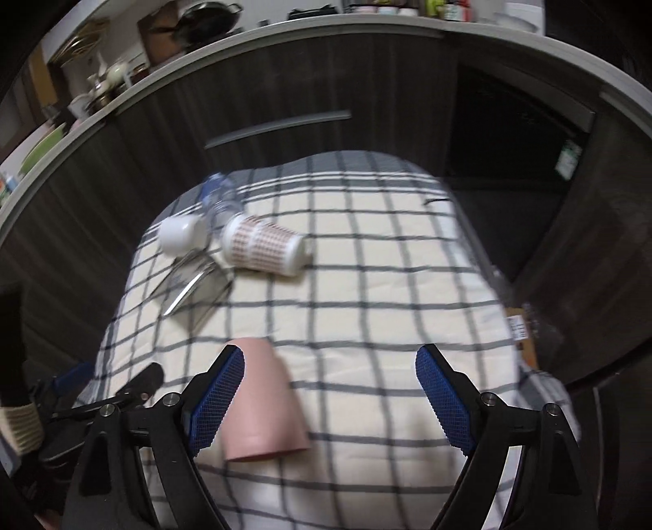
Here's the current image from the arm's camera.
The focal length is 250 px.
Question: If I drew a straight line from the point at x=369, y=132 to the point at x=510, y=458, how long would it be, in centimetres? Roughly is fine. Reply in plain English.
Answer: Approximately 104 cm.

Question: Give the depth of the point at x=143, y=171 relative to the camera. (Unit: centimetres) Roughly is fine. Reply in plain English.
Answer: Maybe 87 cm.

Question: So which is further, the point at x=510, y=458 or the point at x=319, y=101? Reply in plain English.
Answer: My answer is the point at x=319, y=101.

Question: The point at x=241, y=114 to the point at x=431, y=139, how far, in centimetres? Roughly is fine. Reply in plain English.
Answer: 77 cm or so.

Question: Estimate, in the real 3D scene, the distance from the point at x=319, y=101 to the point at x=143, y=171. (Unit: centimetres) Roughly is fine. Reply in plain English.
Answer: I get 87 cm.

Question: Which one is closer to the lens, the point at x=431, y=139 or the point at x=491, y=106, in this image? Reply in plain English.
Answer: It's the point at x=491, y=106.

Question: So how far away from us is the point at x=369, y=132 in this picture, in centimetres? Roughly is fine. Reply in plain English.
Answer: 86 cm.

